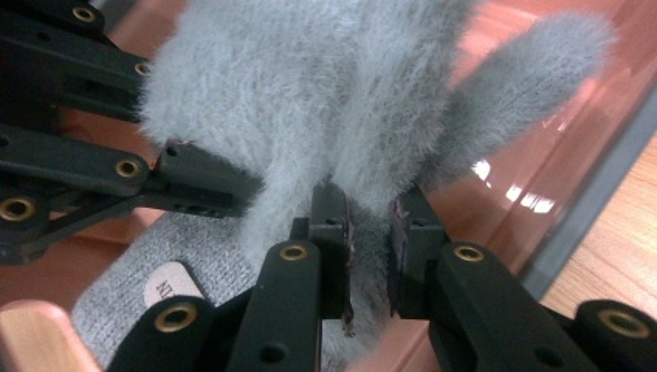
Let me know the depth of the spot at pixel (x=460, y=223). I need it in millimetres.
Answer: 158
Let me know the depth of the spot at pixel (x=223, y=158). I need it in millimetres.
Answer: 105
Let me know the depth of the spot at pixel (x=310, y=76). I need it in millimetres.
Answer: 84
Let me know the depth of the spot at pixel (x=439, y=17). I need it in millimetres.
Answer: 74
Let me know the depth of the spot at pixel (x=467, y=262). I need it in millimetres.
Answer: 65
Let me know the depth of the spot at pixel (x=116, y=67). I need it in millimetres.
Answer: 101
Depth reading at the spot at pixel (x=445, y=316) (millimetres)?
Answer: 68
